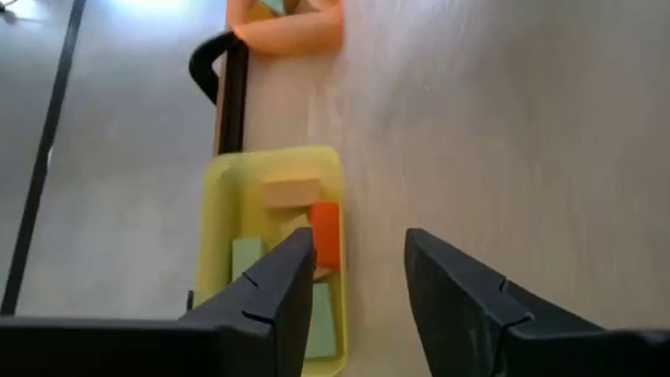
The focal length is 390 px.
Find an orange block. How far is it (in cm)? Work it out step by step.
Position in the image: (326, 235)
Edge pixels: (324, 201), (324, 270)
Apparent size = 270 - 201 = 69 px
Actual size ≈ 6.2 cm
Distance = focal length * actual size / apparent size = 390 * 6.2 / 69 = 35.0 cm
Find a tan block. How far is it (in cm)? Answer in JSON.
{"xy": [290, 192], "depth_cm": 38.5}
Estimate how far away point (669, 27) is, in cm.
37.3
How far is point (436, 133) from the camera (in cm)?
39.0
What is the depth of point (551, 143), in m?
0.361
